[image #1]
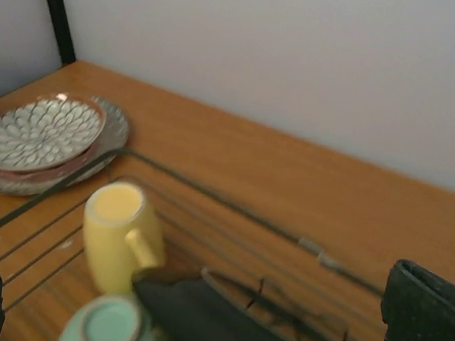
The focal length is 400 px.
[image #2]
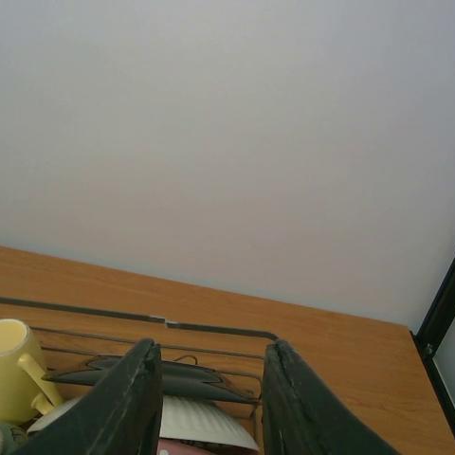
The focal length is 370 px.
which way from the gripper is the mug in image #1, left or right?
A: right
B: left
B
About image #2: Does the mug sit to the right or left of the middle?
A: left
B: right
A
